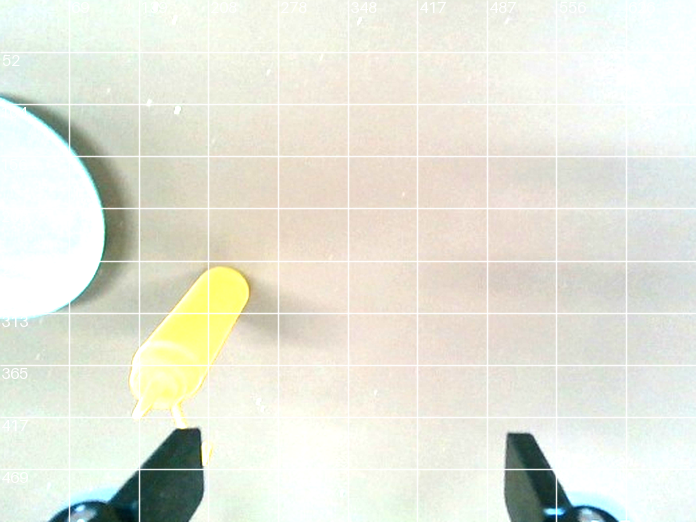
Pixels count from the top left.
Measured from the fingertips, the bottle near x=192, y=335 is 0.245 metres away.
